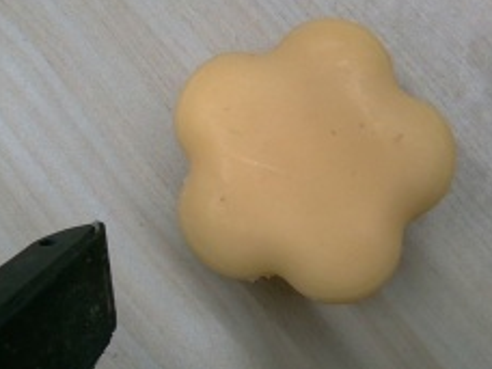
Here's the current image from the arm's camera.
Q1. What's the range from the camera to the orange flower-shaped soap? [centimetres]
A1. 9.8 cm.

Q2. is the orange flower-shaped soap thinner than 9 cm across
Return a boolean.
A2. True

